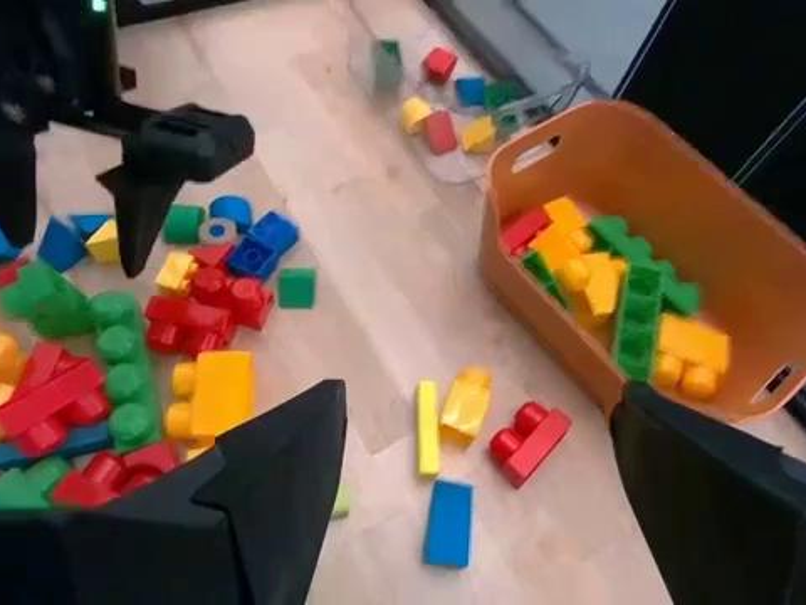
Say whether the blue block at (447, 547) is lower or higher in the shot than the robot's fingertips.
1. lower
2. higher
1.
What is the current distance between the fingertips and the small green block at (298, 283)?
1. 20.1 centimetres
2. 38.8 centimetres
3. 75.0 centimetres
2.
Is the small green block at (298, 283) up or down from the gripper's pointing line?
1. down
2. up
1.
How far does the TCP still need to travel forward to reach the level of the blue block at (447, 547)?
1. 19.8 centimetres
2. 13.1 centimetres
1.
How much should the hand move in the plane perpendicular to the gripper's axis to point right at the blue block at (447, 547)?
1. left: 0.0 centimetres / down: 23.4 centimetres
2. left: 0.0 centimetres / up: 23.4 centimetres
1.
